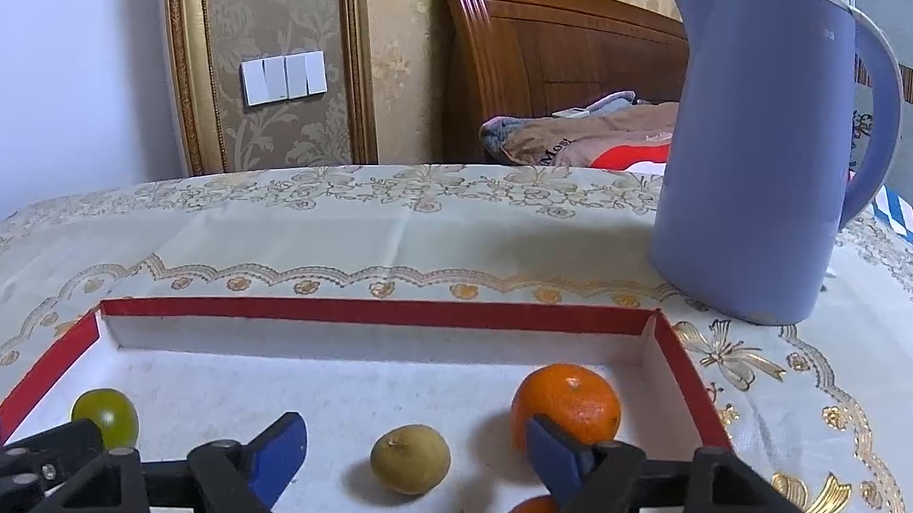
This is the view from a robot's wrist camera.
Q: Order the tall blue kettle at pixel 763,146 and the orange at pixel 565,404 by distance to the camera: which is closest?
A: The orange is nearer the lens.
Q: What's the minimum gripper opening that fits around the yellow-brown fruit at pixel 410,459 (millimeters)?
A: Close to 29 millimeters.
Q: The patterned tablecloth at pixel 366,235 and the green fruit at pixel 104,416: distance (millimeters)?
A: It's about 253 millimeters.
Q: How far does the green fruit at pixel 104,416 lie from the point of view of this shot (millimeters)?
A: Maybe 174 millimeters.
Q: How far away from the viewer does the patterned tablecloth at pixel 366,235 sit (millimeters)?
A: About 381 millimeters from the camera.
